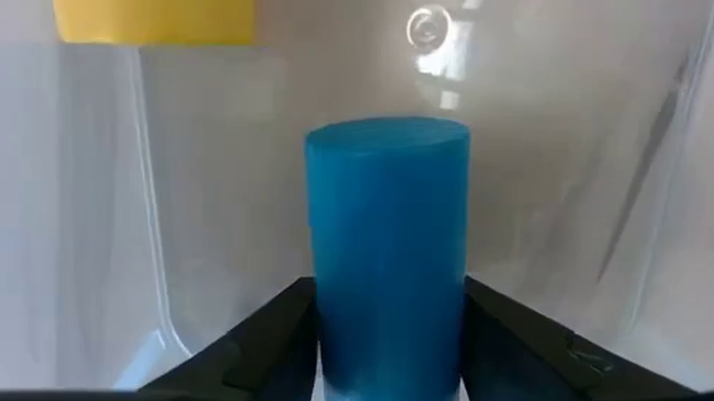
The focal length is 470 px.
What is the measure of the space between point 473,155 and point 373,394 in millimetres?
49

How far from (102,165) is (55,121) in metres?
0.01

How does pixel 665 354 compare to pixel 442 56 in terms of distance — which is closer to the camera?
pixel 442 56

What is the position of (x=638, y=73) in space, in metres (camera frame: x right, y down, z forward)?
(0.053, -0.024, 0.089)

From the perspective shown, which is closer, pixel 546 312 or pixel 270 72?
pixel 270 72

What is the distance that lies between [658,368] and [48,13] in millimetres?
149

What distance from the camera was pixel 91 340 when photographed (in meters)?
0.10

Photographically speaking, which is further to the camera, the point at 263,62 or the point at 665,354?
the point at 665,354

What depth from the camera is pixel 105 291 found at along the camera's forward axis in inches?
3.71

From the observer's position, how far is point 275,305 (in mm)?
87

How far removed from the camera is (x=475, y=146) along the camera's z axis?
0.296 ft

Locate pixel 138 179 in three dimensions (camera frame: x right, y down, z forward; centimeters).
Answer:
(-4.2, -0.4, 8.7)

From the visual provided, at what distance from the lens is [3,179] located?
85 millimetres

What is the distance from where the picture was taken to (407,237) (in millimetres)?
74

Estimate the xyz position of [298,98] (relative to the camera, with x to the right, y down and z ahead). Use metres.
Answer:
(-0.011, -0.018, 0.084)

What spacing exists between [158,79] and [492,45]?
0.06 m

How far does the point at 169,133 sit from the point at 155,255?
0.083ft

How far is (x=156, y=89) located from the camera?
8.3 cm

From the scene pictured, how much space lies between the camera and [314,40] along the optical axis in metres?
0.08

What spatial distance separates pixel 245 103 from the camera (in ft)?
0.28

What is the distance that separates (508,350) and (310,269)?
41mm
